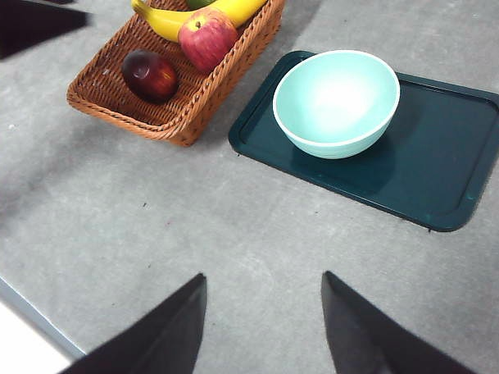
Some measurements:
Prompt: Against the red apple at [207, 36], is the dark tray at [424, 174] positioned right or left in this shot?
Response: right

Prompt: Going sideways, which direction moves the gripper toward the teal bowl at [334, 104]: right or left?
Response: right

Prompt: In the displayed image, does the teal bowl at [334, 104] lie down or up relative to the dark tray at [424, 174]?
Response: up

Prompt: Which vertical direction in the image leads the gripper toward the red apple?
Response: up

